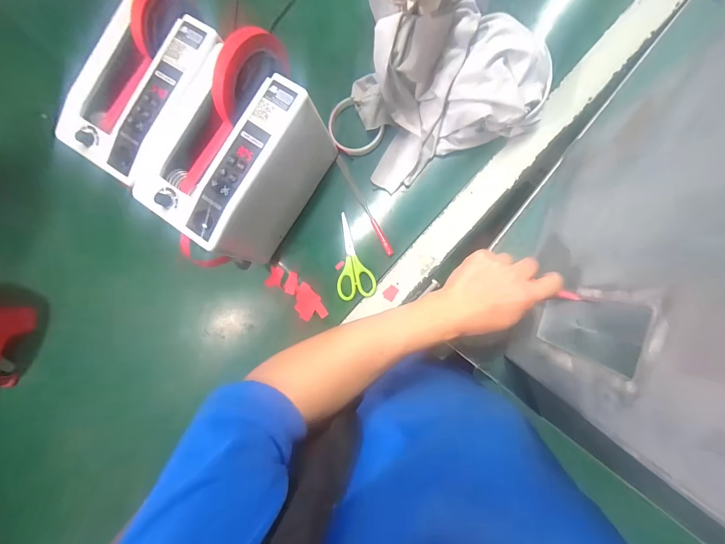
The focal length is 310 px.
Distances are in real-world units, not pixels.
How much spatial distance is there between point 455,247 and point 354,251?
146 mm

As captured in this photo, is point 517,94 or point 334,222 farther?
point 334,222

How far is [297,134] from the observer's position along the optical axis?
1.185 feet

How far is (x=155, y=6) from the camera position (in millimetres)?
367

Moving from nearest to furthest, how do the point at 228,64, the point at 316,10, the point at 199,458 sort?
the point at 199,458 < the point at 228,64 < the point at 316,10

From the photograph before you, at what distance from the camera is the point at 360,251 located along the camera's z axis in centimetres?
46.1

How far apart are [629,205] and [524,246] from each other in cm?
17.0

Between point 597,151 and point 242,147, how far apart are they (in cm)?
39.2

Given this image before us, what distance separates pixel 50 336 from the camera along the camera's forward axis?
1.608m

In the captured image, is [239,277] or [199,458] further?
[239,277]

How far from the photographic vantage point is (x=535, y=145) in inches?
16.63

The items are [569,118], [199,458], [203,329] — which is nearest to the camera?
[199,458]

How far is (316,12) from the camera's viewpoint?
1.550ft

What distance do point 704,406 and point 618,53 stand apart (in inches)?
18.70

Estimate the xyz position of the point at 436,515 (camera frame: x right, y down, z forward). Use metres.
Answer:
(0.045, 0.148, 0.187)

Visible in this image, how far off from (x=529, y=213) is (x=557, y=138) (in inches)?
4.31

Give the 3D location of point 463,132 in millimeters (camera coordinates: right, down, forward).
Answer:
(138, -191, 419)

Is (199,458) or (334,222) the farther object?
(334,222)

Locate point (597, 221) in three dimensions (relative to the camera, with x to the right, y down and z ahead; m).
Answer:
(0.224, -0.048, 0.293)

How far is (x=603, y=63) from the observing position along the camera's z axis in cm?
41.4

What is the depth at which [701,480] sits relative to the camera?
0.150 m

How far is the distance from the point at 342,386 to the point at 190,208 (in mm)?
266

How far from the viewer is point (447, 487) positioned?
208 millimetres
